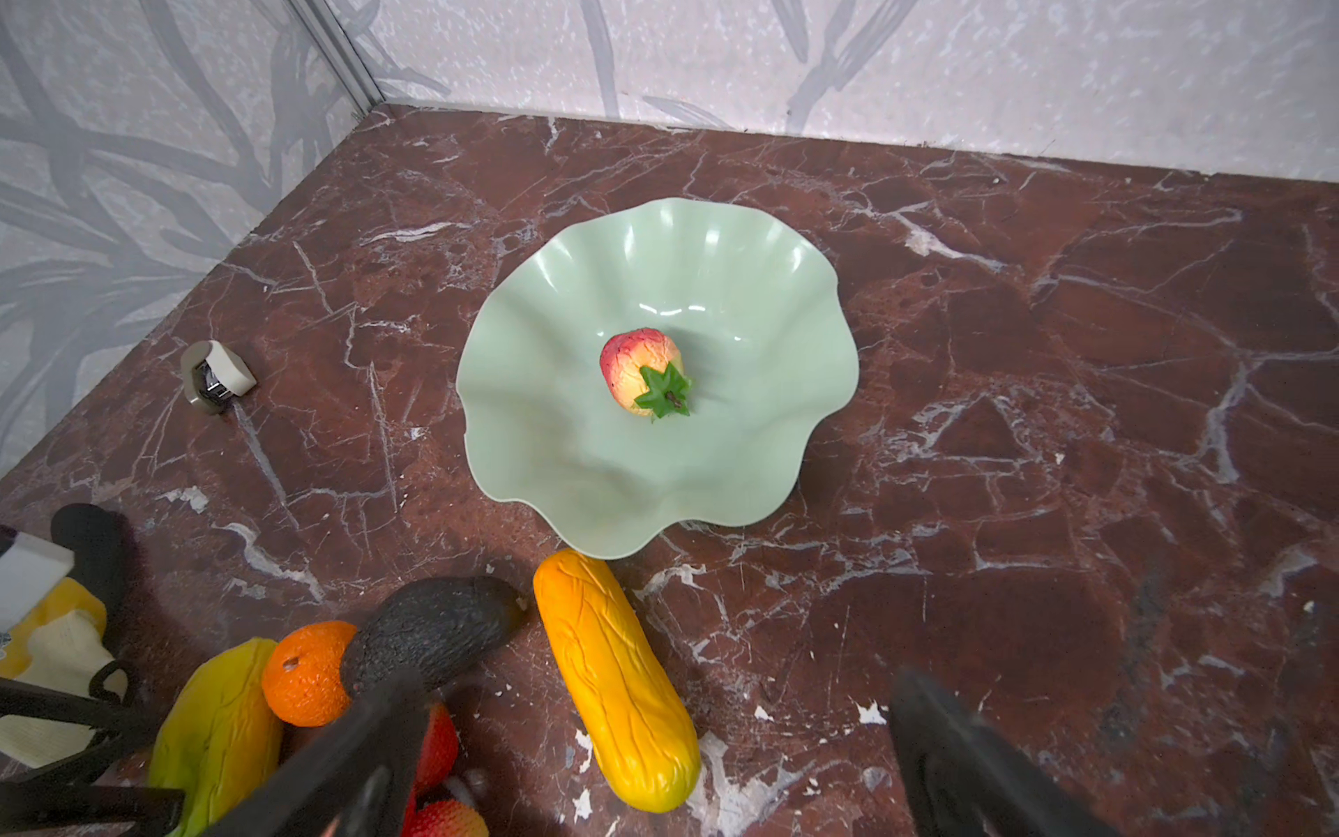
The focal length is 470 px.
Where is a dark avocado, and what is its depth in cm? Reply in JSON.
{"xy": [443, 620], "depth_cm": 23.6}
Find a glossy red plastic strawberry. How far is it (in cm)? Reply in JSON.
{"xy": [639, 358], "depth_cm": 28.1}
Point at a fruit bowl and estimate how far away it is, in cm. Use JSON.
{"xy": [704, 271], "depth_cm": 32.3}
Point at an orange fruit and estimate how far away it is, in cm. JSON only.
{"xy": [300, 681], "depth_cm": 24.4}
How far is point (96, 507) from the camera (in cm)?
36.9
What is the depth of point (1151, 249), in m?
0.31
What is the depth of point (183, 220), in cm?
54.6
